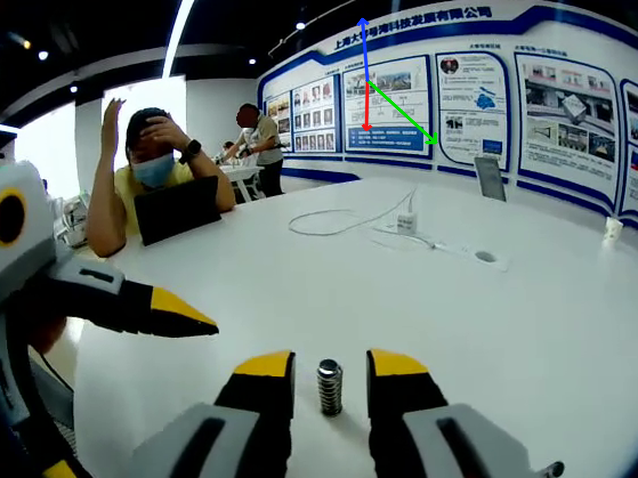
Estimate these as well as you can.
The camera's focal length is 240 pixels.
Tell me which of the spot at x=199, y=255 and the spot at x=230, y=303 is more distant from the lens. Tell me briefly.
The spot at x=199, y=255.
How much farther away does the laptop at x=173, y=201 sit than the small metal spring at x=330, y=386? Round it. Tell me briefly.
About 37 centimeters.
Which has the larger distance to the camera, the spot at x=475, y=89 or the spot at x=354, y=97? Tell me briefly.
The spot at x=354, y=97, it's more distant.
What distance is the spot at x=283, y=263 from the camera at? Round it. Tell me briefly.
Maybe 37 centimeters.
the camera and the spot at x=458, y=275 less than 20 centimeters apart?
no
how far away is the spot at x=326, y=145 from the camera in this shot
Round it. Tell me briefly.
About 313 centimeters.
